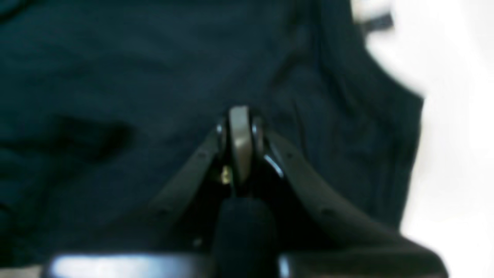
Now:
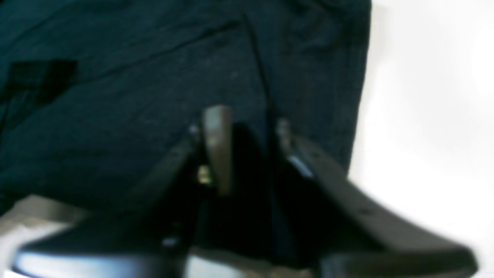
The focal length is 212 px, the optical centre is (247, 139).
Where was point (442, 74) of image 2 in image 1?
[462, 202]
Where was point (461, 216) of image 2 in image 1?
out of view
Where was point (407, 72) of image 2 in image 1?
[430, 193]
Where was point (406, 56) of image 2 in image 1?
[431, 177]
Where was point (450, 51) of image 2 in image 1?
[471, 180]
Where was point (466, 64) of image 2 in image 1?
[484, 196]
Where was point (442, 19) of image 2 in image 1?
[466, 147]
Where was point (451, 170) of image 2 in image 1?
out of view
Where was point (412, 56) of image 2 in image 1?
[436, 178]
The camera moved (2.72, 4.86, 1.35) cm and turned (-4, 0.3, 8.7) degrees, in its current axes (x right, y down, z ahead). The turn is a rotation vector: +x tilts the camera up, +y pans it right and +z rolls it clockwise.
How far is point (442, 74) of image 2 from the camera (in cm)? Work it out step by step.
Match in image 1: (462, 202)
Lens distortion: small
With the camera's turn undone = (462, 202) rotated by (4, -0.3, -8.7) degrees = (463, 154)
Shift in y = 154 − 74 = 80 px
Pixels from centre = 154 − 139 = 15 px
Depth = (focal length × move down − pixels from centre × move ahead) / shift = (212 × 4.86 − 15 × 1.35) / 80 = (1030.32 − 20.25) / 80 = 1010.07 / 80 = 12.6 cm
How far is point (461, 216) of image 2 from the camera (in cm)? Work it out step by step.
Match in image 1: out of view, so can't triangulate
Depth ≈ 10.8 cm
